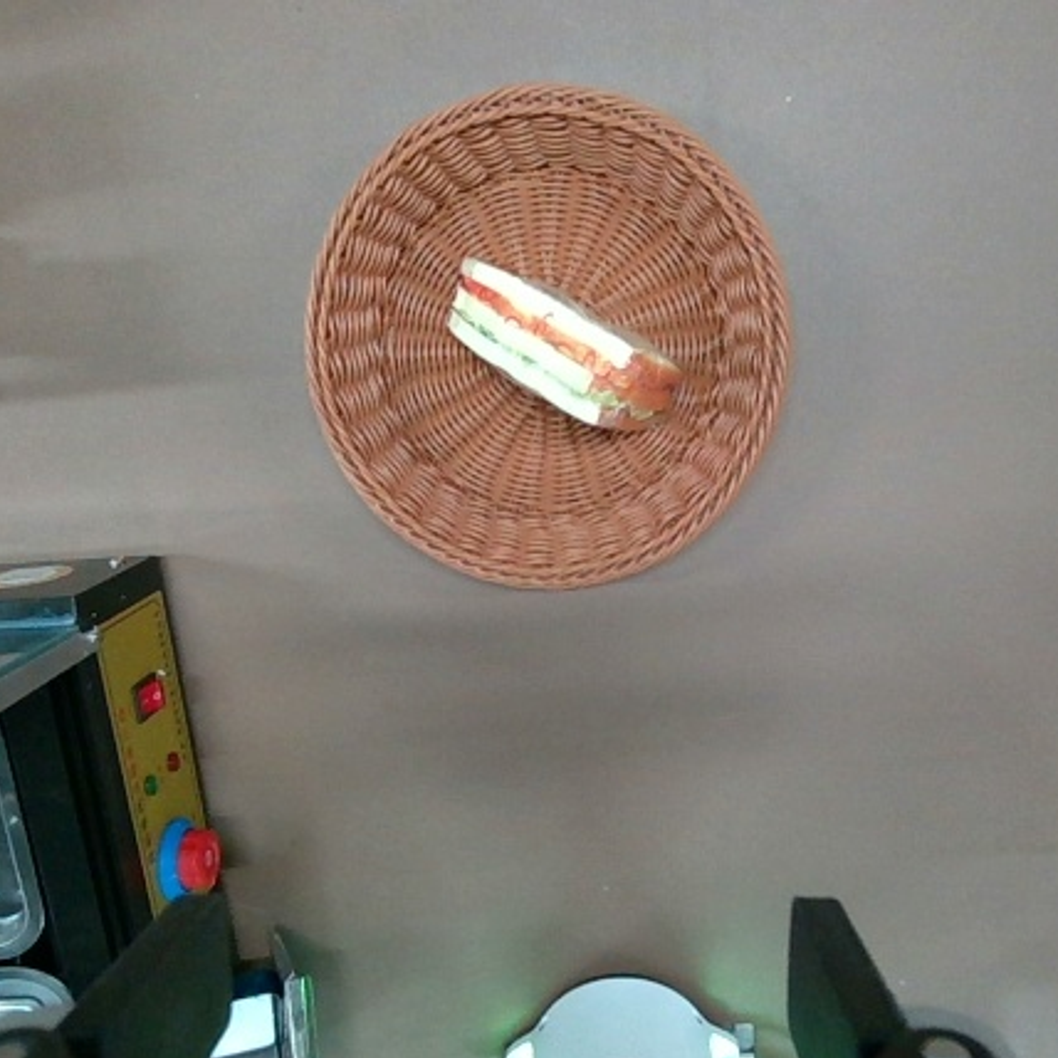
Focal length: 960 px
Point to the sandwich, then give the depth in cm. [559, 344], 52.7cm
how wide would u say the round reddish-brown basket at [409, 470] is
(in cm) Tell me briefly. Probably around 29.1cm.
